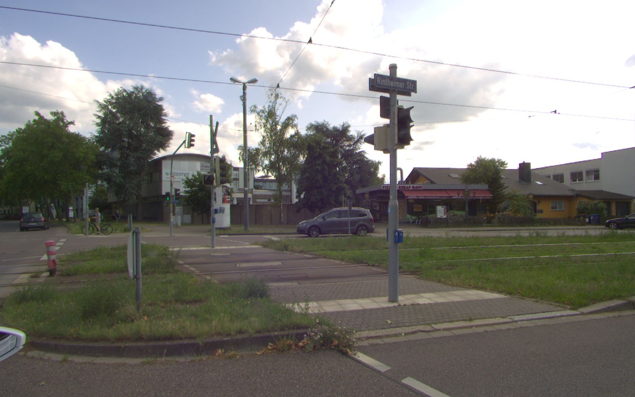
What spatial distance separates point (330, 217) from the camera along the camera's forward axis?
19.9 meters

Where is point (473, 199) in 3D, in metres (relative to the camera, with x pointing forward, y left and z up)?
(31.48, -14.82, -0.04)

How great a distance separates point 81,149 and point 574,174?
67407mm

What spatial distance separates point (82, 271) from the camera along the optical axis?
8301mm

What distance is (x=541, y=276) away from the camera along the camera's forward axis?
715cm

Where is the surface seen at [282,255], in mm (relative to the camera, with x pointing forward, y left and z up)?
(11170, 1162, -1849)

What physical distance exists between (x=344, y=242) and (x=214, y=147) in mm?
6617

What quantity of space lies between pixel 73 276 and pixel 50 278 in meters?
0.41

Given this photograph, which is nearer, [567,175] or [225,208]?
[225,208]

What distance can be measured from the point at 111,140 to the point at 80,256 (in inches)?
1491

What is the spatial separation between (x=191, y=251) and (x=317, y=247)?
471 cm

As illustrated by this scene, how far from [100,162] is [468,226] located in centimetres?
4462

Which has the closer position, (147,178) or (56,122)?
(56,122)

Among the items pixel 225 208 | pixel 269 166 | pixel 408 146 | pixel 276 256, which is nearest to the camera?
pixel 408 146

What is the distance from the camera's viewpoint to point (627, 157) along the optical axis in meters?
43.8

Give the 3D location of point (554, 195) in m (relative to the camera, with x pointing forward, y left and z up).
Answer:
(40.40, -28.94, 0.34)

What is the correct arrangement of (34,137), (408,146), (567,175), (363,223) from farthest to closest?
(567,175)
(34,137)
(363,223)
(408,146)

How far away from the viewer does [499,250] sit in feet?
41.3

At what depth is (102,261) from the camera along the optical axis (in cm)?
1006

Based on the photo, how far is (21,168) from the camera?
151 ft

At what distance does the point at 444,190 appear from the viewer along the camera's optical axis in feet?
115

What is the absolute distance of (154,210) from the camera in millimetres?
50981

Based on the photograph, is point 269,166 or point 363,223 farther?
point 269,166
